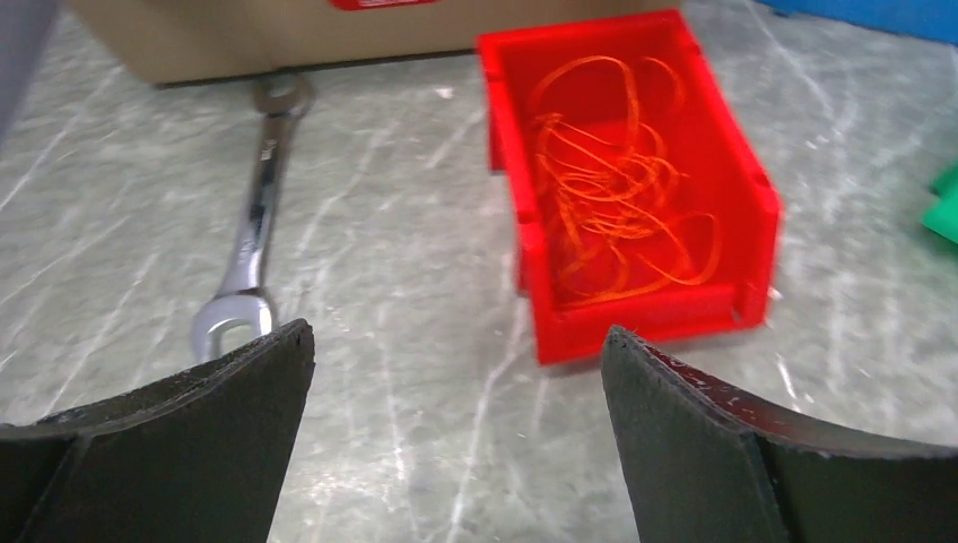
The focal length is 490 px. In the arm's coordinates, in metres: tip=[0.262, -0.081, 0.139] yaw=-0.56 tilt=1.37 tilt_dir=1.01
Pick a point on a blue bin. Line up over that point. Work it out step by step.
Blue bin: at (909, 22)
Where the gripper would land: (468, 417)
Offset right in the picture ~ 0.325 m
Offset up in the picture ~ 0.285 m
Picture right, in the arm's axes = (cos(yaw), sin(yaw)) = (cos(-0.56), sin(-0.56)) = (0.847, -0.531)
Picture up, in the arm's axes = (-sin(yaw), cos(yaw)) = (0.531, 0.847)
Move = offset right * picture right + offset up * picture up = 0.325 * (0.847, -0.531) + 0.285 * (0.531, 0.847) = (0.427, 0.069) m
Goal = tip + move = (0.262, -0.081) + (0.427, 0.069) = (0.689, -0.012) m
Distance to move = sqrt(0.427**2 + 0.069**2) = 0.433 m
Lined up before the move (within 0.02 m)? 0.433 >= 0.02, so no
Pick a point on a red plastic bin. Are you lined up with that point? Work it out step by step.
Red plastic bin: at (680, 311)
Where the gripper would land: (468, 417)
Offset right in the picture ~ 0.105 m
Offset up in the picture ~ 0.043 m
Picture right, in the arm's axes = (cos(yaw), sin(yaw)) = (cos(-0.56), sin(-0.56)) = (0.847, -0.531)
Picture up, in the arm's axes = (-sin(yaw), cos(yaw)) = (0.531, 0.847)
Move = offset right * picture right + offset up * picture up = 0.105 * (0.847, -0.531) + 0.043 * (0.531, 0.847) = (0.112, -0.019) m
Goal = tip + move = (0.262, -0.081) + (0.112, -0.019) = (0.374, -0.100) m
Distance to move = sqrt(0.112**2 + (-0.019)**2) = 0.114 m
Lined up (within 0.02 m)? 0.114 >= 0.02, so no
